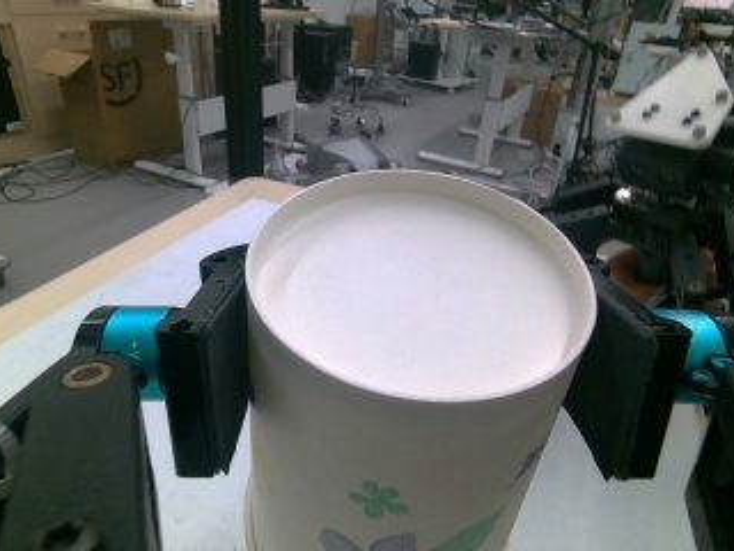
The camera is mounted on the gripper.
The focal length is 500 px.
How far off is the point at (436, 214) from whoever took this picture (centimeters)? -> 10cm
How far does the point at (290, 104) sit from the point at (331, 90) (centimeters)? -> 170cm
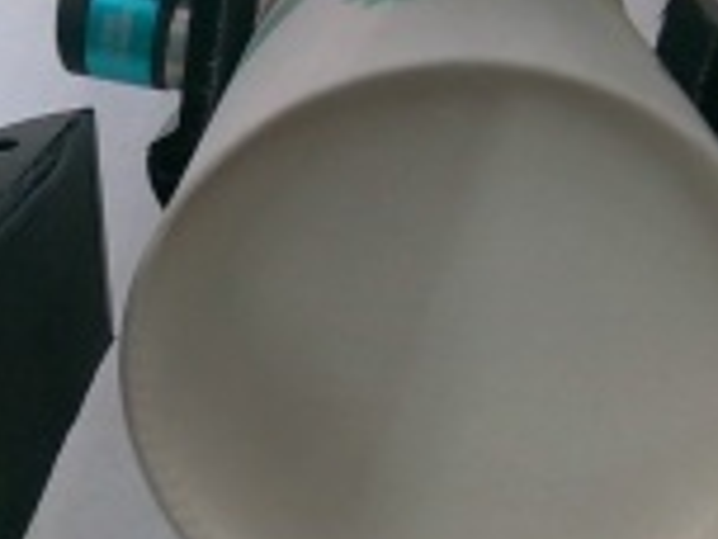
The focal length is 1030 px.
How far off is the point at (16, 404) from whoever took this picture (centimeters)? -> 9cm
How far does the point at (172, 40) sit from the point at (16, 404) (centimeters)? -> 6cm
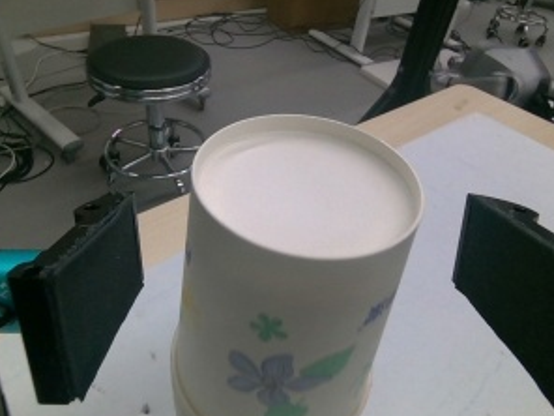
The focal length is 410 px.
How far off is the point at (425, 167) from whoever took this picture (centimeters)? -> 43cm
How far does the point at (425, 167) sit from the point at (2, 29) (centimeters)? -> 146cm
